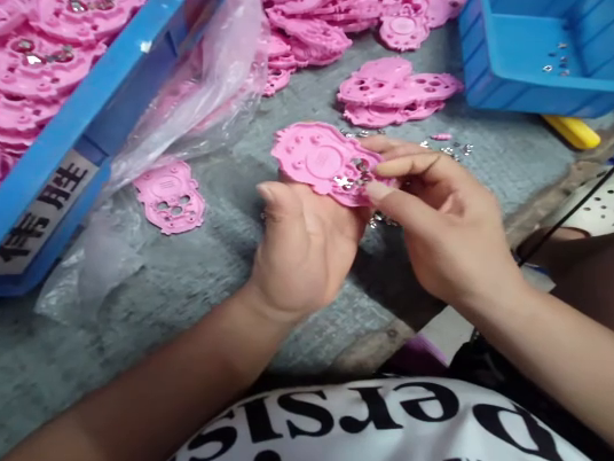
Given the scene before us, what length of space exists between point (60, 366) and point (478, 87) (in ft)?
1.492

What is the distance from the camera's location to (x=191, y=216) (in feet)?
1.024

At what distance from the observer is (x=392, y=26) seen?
35.1 cm

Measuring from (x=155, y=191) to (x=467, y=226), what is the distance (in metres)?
0.253

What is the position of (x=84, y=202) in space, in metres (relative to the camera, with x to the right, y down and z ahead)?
(-0.159, -0.026, 0.245)

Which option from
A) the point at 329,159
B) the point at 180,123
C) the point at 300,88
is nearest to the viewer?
the point at 329,159

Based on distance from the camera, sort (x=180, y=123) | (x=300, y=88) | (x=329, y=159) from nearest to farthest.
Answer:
(x=329, y=159), (x=180, y=123), (x=300, y=88)

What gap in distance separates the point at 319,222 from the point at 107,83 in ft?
0.525

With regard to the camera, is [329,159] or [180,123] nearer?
[329,159]

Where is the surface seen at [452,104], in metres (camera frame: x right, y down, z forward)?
(0.145, -0.166, 0.346)

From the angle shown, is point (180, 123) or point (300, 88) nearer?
point (180, 123)

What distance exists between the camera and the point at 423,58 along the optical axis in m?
0.355

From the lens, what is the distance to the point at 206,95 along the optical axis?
28.2 cm

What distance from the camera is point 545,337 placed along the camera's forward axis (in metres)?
0.222

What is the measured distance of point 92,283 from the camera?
25.1cm

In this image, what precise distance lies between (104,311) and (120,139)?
183 mm

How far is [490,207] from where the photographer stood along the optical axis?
215mm

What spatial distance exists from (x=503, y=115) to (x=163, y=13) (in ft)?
1.066

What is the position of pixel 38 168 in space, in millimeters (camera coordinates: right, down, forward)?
(-135, -40, 168)

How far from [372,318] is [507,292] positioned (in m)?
0.122

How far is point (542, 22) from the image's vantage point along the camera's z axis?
0.356 meters

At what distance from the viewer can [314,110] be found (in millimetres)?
338
